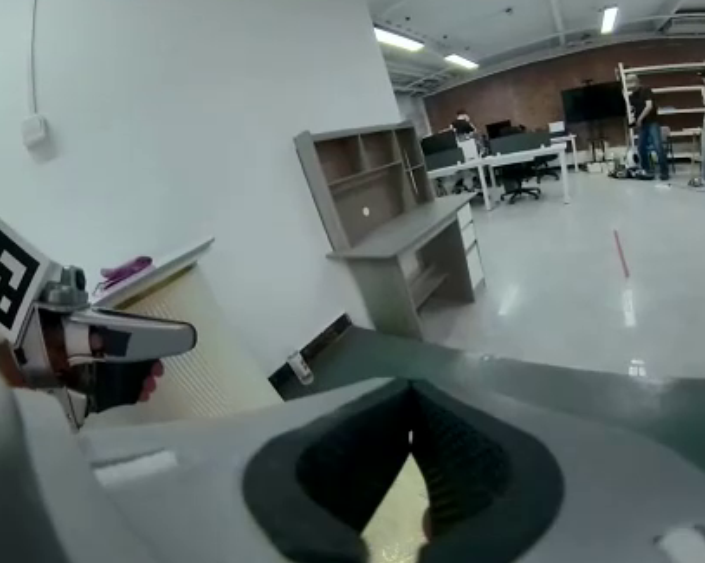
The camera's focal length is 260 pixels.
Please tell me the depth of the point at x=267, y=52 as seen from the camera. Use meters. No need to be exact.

1.02 m

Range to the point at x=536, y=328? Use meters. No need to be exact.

1.26 m

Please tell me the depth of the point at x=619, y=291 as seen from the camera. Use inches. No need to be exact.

44 in

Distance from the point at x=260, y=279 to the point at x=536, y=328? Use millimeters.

1462 mm

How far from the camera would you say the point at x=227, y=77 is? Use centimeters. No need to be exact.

94 cm

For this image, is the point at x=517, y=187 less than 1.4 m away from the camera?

No

